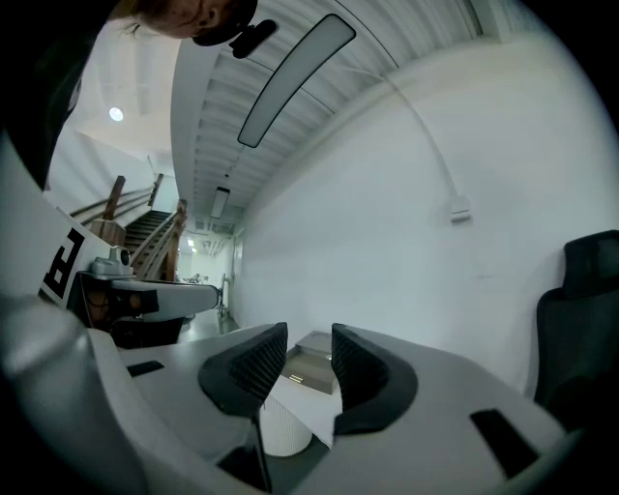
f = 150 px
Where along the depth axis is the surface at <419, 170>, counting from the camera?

It's 56 cm away.

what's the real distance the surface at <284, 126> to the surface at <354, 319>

Close to 200 cm.

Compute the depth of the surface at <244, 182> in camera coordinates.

The surface at <244, 182> sits about 224 cm away.

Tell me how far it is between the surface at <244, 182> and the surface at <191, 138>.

Approximately 108 cm.

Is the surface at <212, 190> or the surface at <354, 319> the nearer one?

I'd say the surface at <354, 319>.

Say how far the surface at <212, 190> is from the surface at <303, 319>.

270 cm or so.

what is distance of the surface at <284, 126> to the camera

It's roughly 137 cm from the lens.

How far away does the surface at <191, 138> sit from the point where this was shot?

126 cm, roughly.

